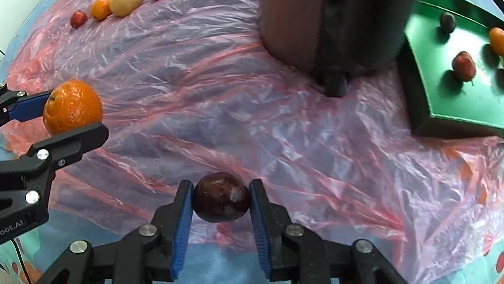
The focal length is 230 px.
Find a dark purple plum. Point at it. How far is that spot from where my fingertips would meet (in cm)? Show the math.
Where the fingertips would meet: pixel (222, 189), depth ≈ 12.9 cm
Dark purple plum: pixel (221, 196), depth ≈ 10.5 cm
Ahead = object depth - fingertip depth = 10.5 - 12.9 = -2.4 cm
Right of the fingertips ≈ 0.0 cm
Down from the fingertips ≈ -0.3 cm
Straight-line distance = sqrt(ahead^2 + right^2 + down^2) = sqrt((-2.4)^2 + 0.0^2 + (-0.3)^2) = 2.4 cm
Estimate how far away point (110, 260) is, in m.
0.065
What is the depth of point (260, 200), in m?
0.098
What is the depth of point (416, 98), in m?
0.141
